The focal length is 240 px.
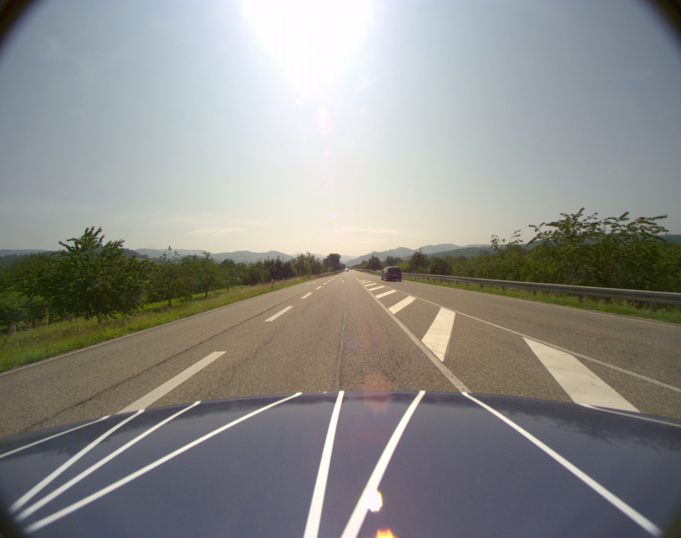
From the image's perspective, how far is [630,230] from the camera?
14039 mm

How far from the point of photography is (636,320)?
675cm

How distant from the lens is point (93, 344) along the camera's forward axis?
20.5 ft

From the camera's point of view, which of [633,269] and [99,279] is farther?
[99,279]

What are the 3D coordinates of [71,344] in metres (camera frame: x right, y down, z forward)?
(-6.94, 1.88, 6.15)

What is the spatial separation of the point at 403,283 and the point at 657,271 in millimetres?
16173

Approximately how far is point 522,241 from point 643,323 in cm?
1953

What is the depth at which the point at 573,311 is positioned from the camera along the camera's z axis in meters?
8.35

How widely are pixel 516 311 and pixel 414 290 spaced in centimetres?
802

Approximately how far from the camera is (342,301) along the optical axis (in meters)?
12.2

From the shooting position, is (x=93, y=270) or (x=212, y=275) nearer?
(x=93, y=270)

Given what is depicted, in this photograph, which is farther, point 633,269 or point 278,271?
point 278,271

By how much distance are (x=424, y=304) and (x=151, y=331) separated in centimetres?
1030

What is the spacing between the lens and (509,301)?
1094cm

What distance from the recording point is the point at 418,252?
5329 cm

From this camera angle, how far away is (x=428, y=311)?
29.1 feet

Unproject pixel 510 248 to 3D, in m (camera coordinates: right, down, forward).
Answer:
(17.39, -2.43, 24.70)

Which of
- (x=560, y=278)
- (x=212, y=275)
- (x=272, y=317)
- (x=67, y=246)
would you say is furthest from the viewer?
(x=212, y=275)

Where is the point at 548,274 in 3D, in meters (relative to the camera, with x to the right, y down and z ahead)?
(14.40, 0.16, 16.69)

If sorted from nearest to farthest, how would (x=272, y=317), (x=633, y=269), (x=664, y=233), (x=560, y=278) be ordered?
(x=272, y=317) < (x=664, y=233) < (x=633, y=269) < (x=560, y=278)

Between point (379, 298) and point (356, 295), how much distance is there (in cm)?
200

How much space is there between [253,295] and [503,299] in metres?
15.0

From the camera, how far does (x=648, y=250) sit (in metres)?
13.0
